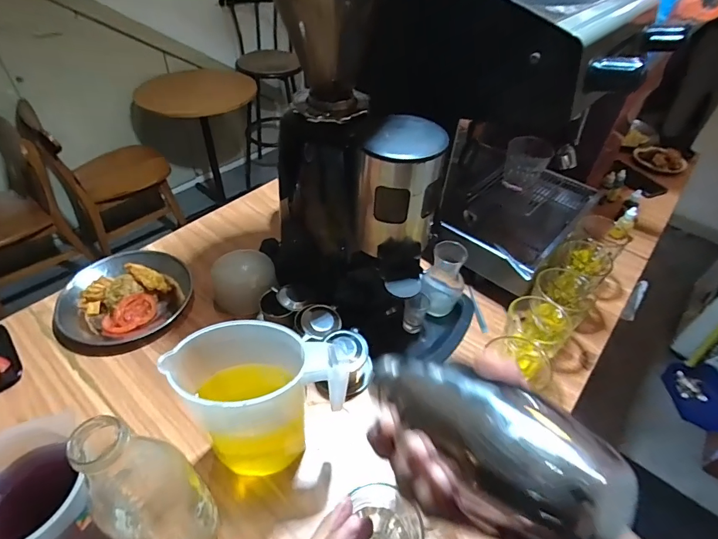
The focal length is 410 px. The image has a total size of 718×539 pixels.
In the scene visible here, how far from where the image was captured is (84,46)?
1.99 metres

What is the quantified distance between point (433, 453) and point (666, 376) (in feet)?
6.99

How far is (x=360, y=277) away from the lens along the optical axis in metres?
0.74

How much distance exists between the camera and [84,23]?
1.95m

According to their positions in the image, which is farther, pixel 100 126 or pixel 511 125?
pixel 100 126

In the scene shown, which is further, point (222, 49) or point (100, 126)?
point (222, 49)

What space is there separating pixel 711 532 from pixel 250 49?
3.14 m

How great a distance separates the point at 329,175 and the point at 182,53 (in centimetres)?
219.1

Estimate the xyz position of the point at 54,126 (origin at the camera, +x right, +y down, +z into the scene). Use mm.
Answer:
(-1507, -706, 2028)

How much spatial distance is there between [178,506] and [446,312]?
1.637 feet

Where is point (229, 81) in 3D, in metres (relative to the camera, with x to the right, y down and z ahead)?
(-0.772, -1.122, 2.447)

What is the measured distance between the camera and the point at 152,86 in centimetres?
225.7

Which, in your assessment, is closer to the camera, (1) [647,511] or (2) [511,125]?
(2) [511,125]

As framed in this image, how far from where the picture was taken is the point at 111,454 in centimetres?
30.8

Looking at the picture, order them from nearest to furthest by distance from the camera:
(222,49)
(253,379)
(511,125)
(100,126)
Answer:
(253,379) < (511,125) < (100,126) < (222,49)

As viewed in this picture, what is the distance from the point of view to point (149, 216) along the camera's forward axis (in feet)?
8.09

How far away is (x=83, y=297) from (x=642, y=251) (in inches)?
43.61

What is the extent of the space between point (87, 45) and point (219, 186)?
2.976 feet

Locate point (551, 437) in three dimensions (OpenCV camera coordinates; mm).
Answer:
(103, 90, 220)

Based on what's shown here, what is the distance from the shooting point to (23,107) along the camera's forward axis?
1.80 metres

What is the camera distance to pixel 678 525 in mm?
1527

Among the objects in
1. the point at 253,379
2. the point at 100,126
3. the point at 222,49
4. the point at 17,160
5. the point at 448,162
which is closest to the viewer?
the point at 253,379

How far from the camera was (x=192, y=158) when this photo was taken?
2.66 m
